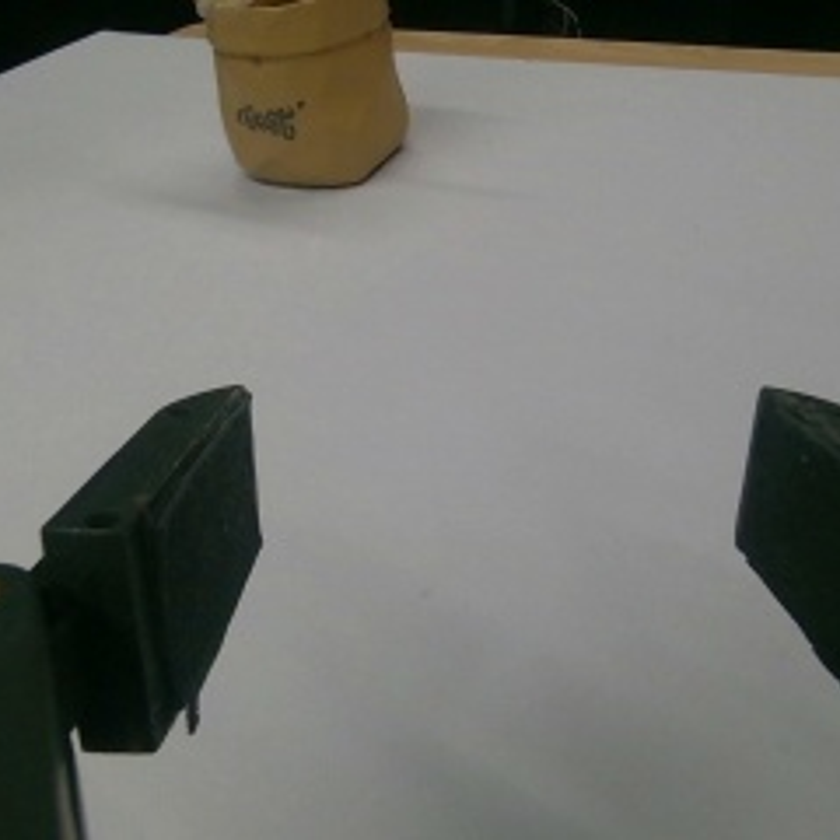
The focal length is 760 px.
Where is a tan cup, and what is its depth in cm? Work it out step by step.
Pixel: (313, 110)
Opposite edges: (222, 92), (400, 92)
Size in pixels = 400 - 222 = 178 px
Actual size ≈ 7.7 cm
Depth = focal length × actual size / size in pixels = 760 × 7.7 / 178 = 32.9 cm
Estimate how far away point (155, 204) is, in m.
0.354
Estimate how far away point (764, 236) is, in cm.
26.1
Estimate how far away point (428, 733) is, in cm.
14.9
